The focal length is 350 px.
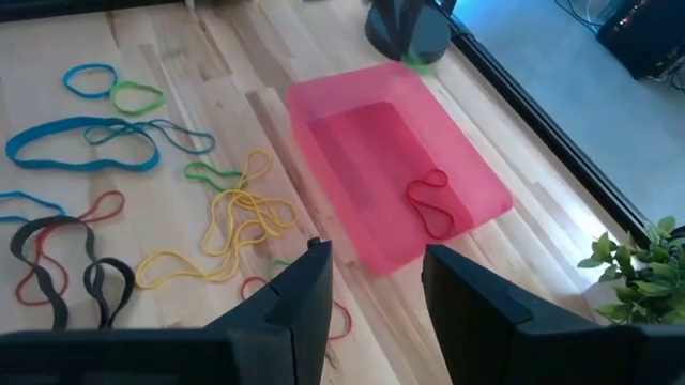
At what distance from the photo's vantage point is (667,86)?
2.520m

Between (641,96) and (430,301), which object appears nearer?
(430,301)

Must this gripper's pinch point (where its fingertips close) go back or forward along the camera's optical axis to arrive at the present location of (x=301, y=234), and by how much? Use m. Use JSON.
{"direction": "forward", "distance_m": 0.287}

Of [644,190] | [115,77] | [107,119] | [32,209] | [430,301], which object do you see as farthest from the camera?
[644,190]

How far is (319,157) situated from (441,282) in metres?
0.347

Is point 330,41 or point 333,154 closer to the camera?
point 333,154

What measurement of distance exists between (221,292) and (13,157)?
0.272m

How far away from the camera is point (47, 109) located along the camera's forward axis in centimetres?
40.8

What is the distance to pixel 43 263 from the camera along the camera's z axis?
0.327 meters

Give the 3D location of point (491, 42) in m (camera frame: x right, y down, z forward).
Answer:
(0.966, -1.028, 2.348)

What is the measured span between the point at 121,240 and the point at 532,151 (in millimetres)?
567

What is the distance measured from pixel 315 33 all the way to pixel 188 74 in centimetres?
21.8

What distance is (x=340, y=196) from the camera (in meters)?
0.411

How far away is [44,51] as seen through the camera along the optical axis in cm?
44.7

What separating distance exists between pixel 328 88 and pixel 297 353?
43.2 cm

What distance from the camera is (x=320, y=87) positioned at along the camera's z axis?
0.453 meters

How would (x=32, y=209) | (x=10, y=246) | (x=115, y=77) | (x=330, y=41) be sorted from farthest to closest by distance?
(x=330, y=41)
(x=115, y=77)
(x=32, y=209)
(x=10, y=246)

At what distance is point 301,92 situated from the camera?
0.440 m

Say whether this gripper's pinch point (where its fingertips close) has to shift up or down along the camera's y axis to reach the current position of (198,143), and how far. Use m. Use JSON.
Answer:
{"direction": "up", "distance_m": 0.080}

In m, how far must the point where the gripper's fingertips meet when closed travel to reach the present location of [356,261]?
0.291

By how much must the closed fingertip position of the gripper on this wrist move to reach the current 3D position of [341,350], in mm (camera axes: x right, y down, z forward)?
(-18, 137, 235)

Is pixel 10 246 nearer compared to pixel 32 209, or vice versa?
pixel 10 246

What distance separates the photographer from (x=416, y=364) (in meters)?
0.352

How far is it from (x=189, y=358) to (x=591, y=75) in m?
3.025

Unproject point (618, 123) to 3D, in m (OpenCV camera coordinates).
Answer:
(1.709, -0.445, 2.191)

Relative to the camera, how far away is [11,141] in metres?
0.378

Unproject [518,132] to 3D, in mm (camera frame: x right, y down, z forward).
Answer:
(273, -99, 560)
